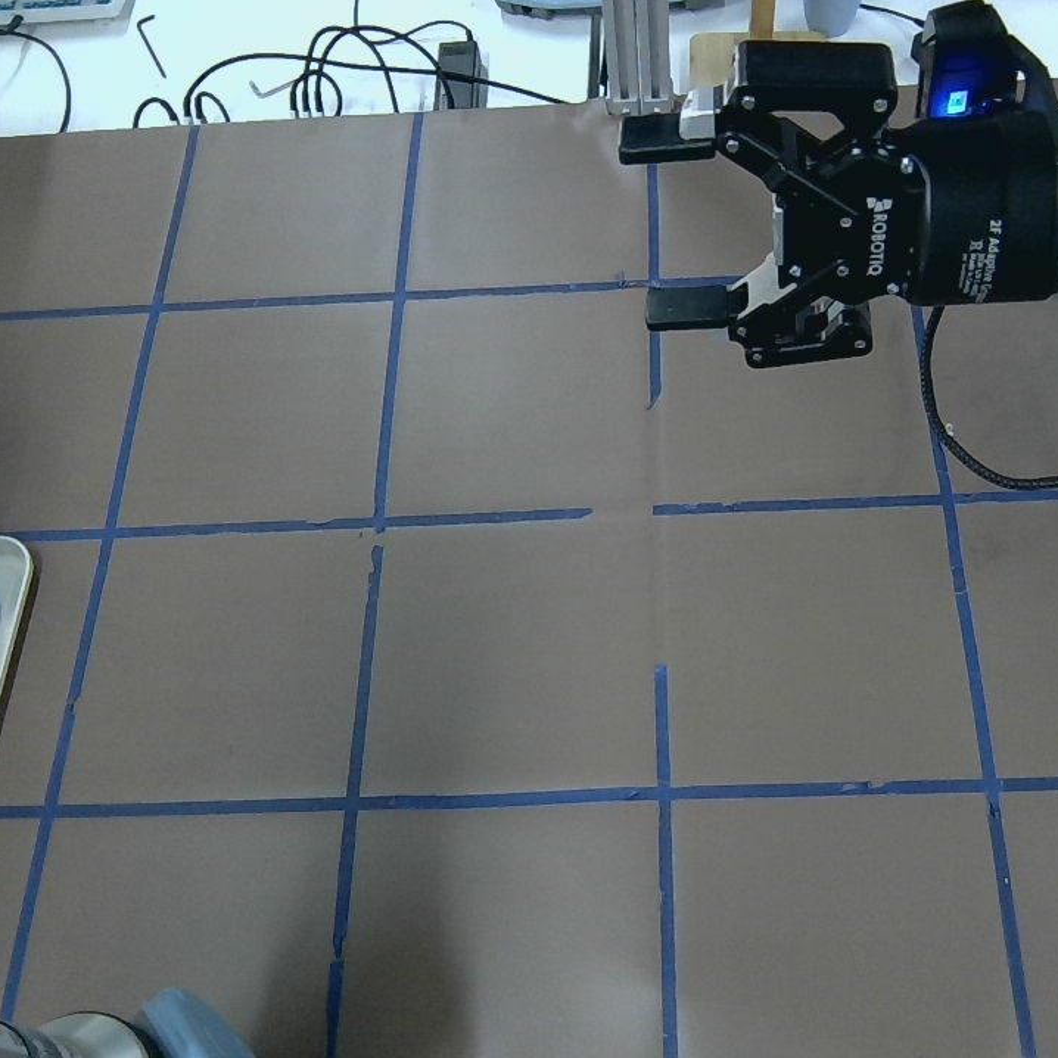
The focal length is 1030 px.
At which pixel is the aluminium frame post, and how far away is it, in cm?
(637, 30), 97.3 cm
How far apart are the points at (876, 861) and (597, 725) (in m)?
0.231
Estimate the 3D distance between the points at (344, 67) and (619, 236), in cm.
47.3
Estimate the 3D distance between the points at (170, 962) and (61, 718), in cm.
22.4
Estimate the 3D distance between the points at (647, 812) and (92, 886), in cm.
42.4
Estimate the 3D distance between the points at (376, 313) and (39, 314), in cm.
33.7
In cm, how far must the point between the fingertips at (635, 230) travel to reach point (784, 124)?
7.6
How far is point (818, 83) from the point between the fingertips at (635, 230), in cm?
10.4
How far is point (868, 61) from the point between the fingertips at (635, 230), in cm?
11.5
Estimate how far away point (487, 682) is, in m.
0.830
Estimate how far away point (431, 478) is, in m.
0.908
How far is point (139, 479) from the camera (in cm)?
92.4
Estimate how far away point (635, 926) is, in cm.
74.5
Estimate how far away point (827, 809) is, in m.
0.772
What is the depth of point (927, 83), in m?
0.460
